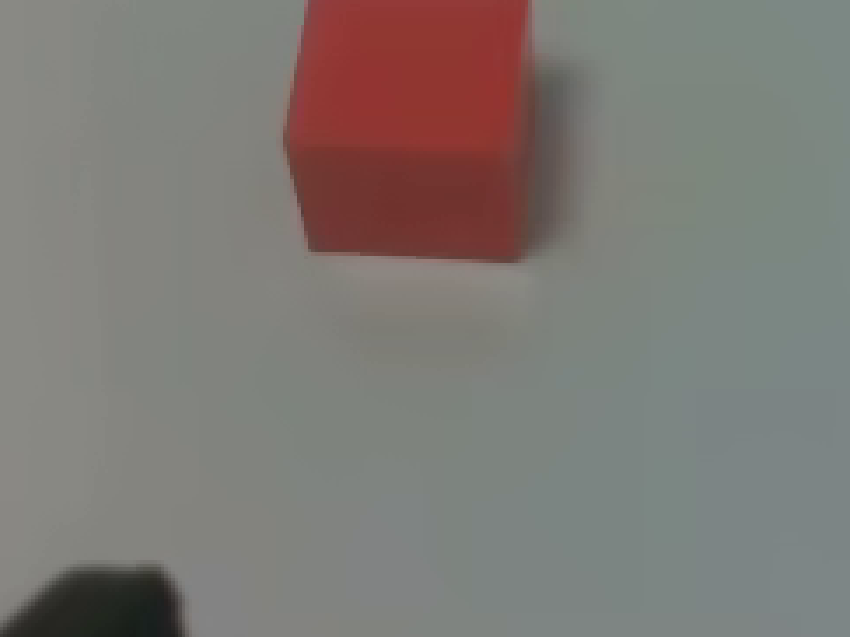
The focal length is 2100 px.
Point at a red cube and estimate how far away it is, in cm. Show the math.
Pixel: (414, 110)
Edges: (293, 104), (538, 116)
Size in pixels = sqrt((538 - 293)^2 + (116 - 104)^2) = 245 px
Actual size: about 4.4 cm
Depth = focal length * actual size / size in pixels = 2100 * 4.4 / 245 = 37.7 cm
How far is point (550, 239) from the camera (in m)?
0.402
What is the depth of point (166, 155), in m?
0.411
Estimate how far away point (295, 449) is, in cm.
37.5
